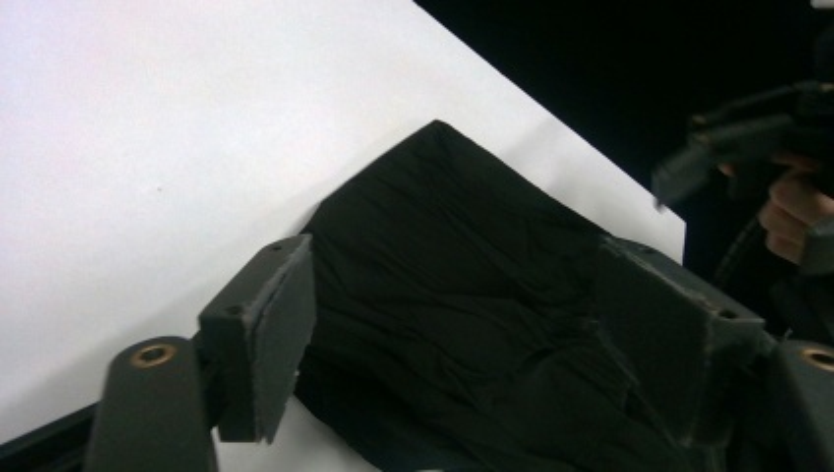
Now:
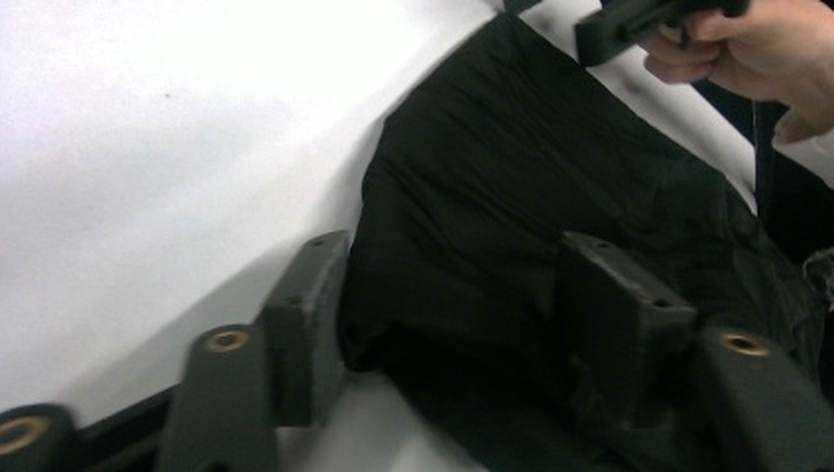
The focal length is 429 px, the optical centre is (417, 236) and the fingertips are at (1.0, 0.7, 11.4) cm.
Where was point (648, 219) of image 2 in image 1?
[547, 279]
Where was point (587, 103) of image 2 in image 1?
[503, 188]
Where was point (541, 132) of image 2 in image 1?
[457, 211]
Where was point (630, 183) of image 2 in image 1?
[534, 251]
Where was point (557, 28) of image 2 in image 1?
[488, 133]
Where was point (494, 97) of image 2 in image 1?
[418, 185]
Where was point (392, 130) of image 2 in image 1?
[321, 212]
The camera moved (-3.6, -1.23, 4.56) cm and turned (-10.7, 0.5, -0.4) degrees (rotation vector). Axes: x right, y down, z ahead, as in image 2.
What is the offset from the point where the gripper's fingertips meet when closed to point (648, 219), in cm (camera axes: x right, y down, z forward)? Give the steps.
Match in image 1: (547, 279)
Lens distortion: small
Corrected for the turn = (547, 279) rotated by (10.7, -0.5, 0.4) degrees = (543, 200)
Disparity in x = 543 − 648 = -105 px
Pixels from centre = 543 − 417 = 126 px
Depth = (focal length × move right − pixels from centre × move ahead) ÷ disparity = (429 × (-3.6) − 126 × 4.56) ÷ (-105) = (-1544.4 − 574.56) ÷ (-105) = -2118.96 ÷ (-105) = 20.2 cm
Right of the camera = (x − centre x) × depth ÷ focal length = (648 − 417) × 20.2 ÷ 429 = 10.9 cm
Down from the camera = (y − centre y) × depth ÷ focal length = (219 − 236) × 20.2 ÷ 429 = -0.8 cm
From the fingertips = (right, down, depth) − fingertips = (10.9, -0.8, 20.2) − (1.0, 0.7, 11.4) = (9.9, -1.5, 8.8) cm
Would the fingertips close on that exact spot? no
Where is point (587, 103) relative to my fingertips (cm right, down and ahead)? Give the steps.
Match in image 1: (503, 188)
Lens distortion: small
Corrected for the turn = (503, 188) rotated by (10.7, -0.5, 0.4) degrees = (503, 105)
Disparity in x = 503 − 587 = -84 px
Pixels from centre = 503 − 417 = 86 px
Depth = (focal length × move right − pixels from centre × move ahead) ÷ disparity = (429 × (-3.6) − 86 × 4.56) ÷ (-84) = (-1544.4 − 392.16) ÷ (-84) = -1936.56 ÷ (-84) = 23.1 cm
Right of the camera = (x − centre x) × depth ÷ focal length = (587 − 417) × 23.1 ÷ 429 = 9.2 cm
Down from the camera = (y − centre y) × depth ÷ focal length = (103 − 236) × 23.1 ÷ 429 = -7.2 cm
From the fingertips = (right, down, depth) − fingertips = (9.2, -7.2, 23.1) − (1.0, 0.7, 11.4) = (8.2, -7.9, 11.7) cm
Would the fingertips close on that exact spot? no
